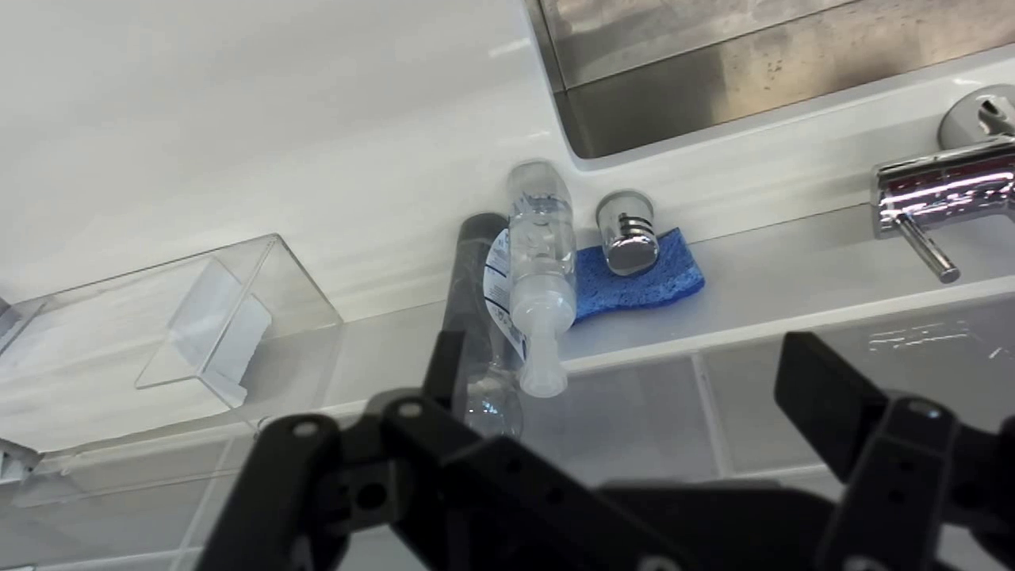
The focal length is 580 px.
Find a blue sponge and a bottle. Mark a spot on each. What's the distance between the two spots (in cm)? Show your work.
Blue sponge: at (611, 292), depth ≈ 44.1 cm
Bottle: at (541, 235), depth ≈ 39.7 cm
Offset across the image ≈ 6.8 cm
Depth offset = 44.1 − 39.7 = 4.4 cm
Total distance = √(offset across the image² + depth offset²) = √(6.8² + 4.4²) = 8.1 cm
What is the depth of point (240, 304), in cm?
48.4
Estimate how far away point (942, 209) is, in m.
0.36
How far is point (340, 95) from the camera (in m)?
0.41
